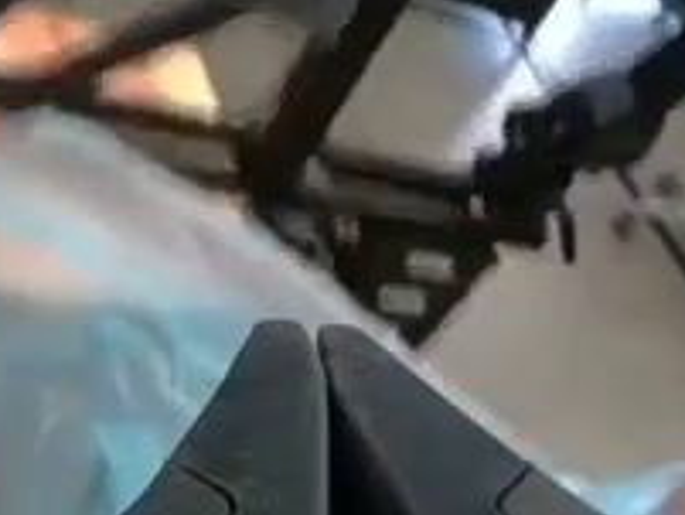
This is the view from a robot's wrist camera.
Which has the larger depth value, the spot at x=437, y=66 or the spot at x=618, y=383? the spot at x=437, y=66
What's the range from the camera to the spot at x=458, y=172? approx. 94.0 cm
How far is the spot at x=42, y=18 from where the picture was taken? approx. 81.5 cm
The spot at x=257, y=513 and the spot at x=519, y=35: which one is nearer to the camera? the spot at x=257, y=513
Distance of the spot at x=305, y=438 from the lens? approx. 7.9 cm
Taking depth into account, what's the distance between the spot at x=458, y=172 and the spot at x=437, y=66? approx. 189.5 cm
